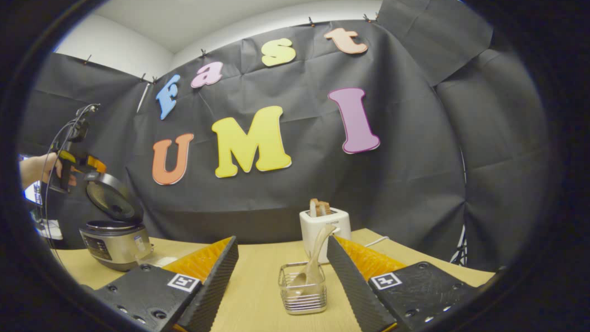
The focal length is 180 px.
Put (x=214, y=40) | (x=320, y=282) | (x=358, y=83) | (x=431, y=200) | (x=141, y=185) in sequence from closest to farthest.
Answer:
(x=320, y=282)
(x=431, y=200)
(x=358, y=83)
(x=141, y=185)
(x=214, y=40)

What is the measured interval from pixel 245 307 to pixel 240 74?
3.729 feet

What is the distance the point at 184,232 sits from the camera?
74.2cm

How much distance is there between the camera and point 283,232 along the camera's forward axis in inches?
27.30

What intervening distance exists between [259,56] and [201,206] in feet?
3.257

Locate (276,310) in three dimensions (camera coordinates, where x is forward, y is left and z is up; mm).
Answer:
(233, 26, -303)

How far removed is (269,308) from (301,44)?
128.8 cm

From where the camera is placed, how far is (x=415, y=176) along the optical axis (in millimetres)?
620

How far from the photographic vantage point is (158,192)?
799 millimetres

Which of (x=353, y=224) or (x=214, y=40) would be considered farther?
(x=214, y=40)

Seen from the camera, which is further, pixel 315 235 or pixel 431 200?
pixel 431 200

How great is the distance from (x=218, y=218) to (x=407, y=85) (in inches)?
43.50

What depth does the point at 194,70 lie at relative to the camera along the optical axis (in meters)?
0.984

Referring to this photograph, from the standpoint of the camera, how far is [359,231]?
2.267 feet

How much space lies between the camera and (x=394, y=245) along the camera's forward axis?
0.471m

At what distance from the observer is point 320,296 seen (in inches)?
8.18

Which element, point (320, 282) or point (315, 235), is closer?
point (320, 282)

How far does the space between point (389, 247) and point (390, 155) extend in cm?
39.5

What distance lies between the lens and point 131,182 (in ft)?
2.773

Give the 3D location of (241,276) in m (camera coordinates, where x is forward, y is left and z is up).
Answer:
(0.400, 0.139, -0.346)

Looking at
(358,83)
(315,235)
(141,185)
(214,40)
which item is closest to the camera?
(315,235)

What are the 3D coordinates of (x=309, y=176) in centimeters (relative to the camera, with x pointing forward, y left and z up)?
(69.1, -5.7, -4.3)

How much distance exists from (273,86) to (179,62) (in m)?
1.626
